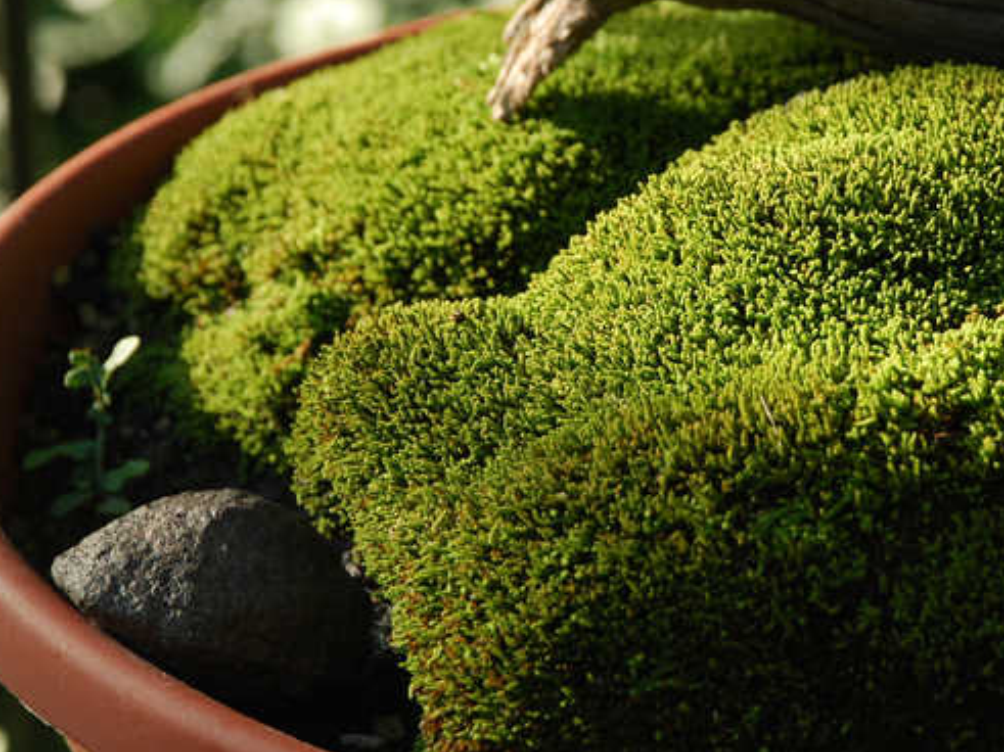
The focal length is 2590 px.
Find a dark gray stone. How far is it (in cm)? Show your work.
Pixel: (227, 595)
Opposite edges: (76, 546), (375, 648)
Apparent size = √((375 - 76)² + (648 - 546)²) = 316 px
Real size ≈ 5.2 cm
Depth = focal length · real size / apparent size = 2590 · 5.2 / 316 = 42.6 cm
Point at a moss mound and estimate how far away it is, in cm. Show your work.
Pixel: (414, 191)
Opposite edges: (131, 374), (800, 25)
Apparent size = √((800 - 131)² + (374 - 25)²) = 755 px
Real size ≈ 14.6 cm
Depth = focal length · real size / apparent size = 2590 · 14.6 / 755 = 50.1 cm
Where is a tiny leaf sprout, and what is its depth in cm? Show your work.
Pixel: (90, 446)
Opposite edges: (86, 505), (119, 338)
Apparent size = √((119 - 86)² + (505 - 338)²) = 170 px
Real size ≈ 3.2 cm
Depth = focal length · real size / apparent size = 2590 · 3.2 / 170 = 48.8 cm
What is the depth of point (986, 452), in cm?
40.1
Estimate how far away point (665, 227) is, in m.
0.46
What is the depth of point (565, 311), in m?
0.45
